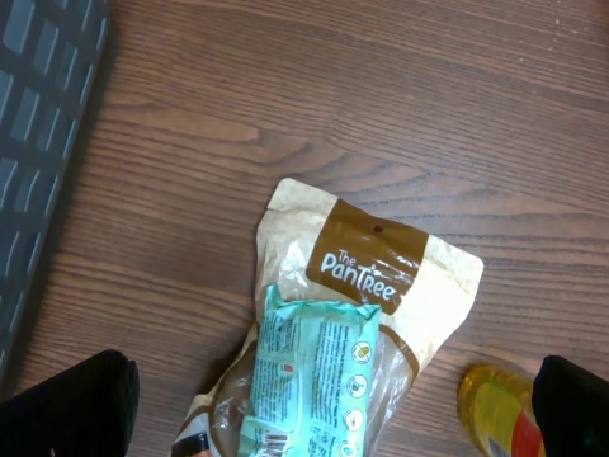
i need the depth for the spot at (393,139)
A: 31.1cm
B: 60.1cm
C: 8.4cm
D: 16.1cm
Answer: A
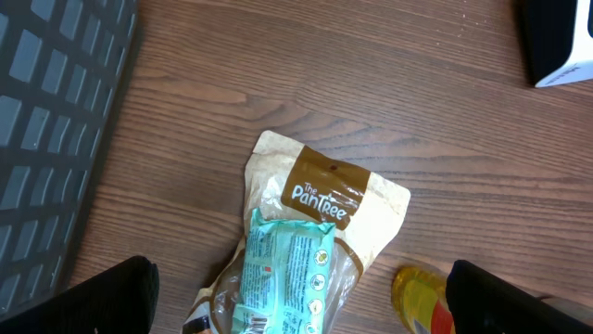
i need the depth for the spot at (286,129)
A: 57.2cm
B: 31.0cm
Answer: B
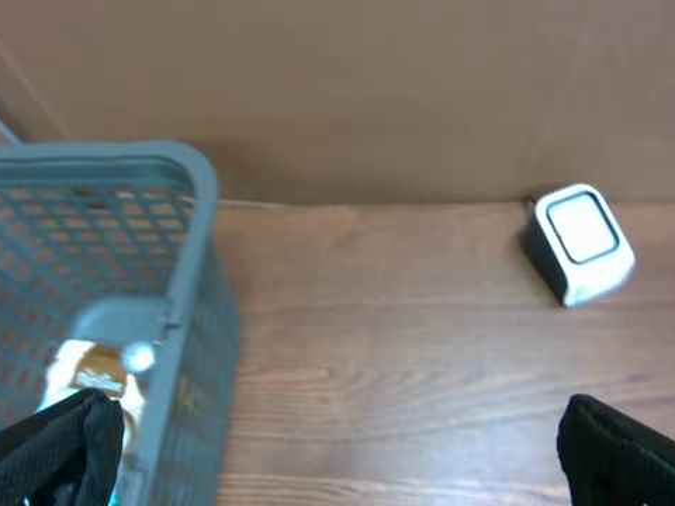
i need the depth for the spot at (65,264)
A: 53.1cm
B: 75.3cm
C: 106.8cm
D: 151.5cm
Answer: A
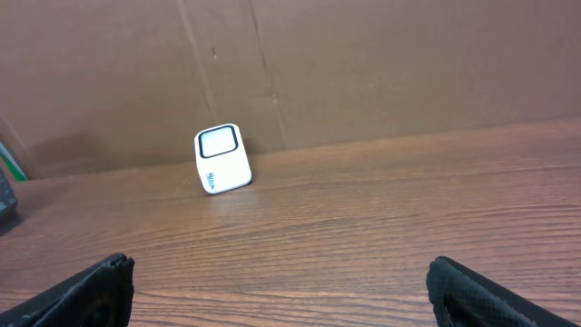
i need the depth for the spot at (158,290)
A: 21.3cm
B: 35.1cm
Answer: B
